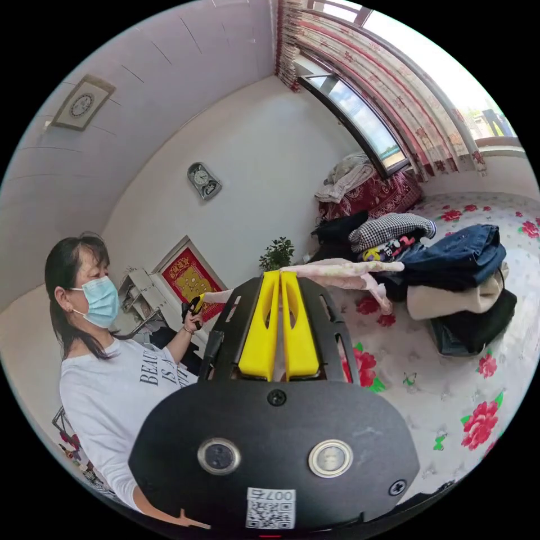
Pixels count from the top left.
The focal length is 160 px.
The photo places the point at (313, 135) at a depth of 1.54 m.
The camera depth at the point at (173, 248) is 2.08 m.
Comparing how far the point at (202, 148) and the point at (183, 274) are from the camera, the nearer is the point at (202, 148).
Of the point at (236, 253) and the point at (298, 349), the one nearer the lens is the point at (298, 349).
